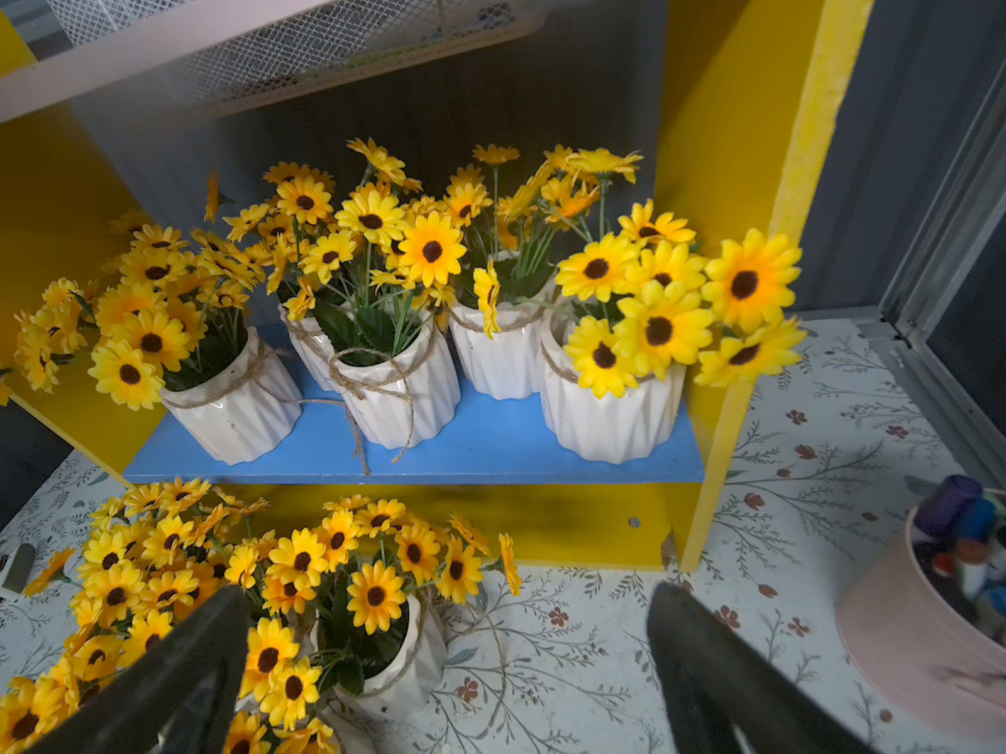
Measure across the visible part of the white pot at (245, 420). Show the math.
Actual size ≈ 7.7 cm
Edges: (216, 374), (270, 450)
Size in the image = sqrt((270 - 216)^2 + (450 - 374)^2) = 93 px
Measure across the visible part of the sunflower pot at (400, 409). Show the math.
Actual size ≈ 8.3 cm
Edges: (351, 412), (453, 366)
Size in the image = sqrt((453 - 351)^2 + (412 - 366)^2) = 112 px
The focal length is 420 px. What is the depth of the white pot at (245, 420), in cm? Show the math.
Depth = focal length * actual size / size in the image = 420 * 7.7 / 93 = 34.8 cm
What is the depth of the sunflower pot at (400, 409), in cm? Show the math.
Depth = focal length * actual size / size in the image = 420 * 8.3 / 112 = 31.1 cm
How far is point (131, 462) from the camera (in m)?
0.408
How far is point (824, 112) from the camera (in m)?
0.135
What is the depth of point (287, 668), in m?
0.229
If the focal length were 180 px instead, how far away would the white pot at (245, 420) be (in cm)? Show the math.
Depth = focal length * actual size / size in the image = 180 * 7.7 / 93 = 14.9 cm
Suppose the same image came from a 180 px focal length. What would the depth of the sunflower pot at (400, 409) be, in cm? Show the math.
Depth = focal length * actual size / size in the image = 180 * 8.3 / 112 = 13.3 cm
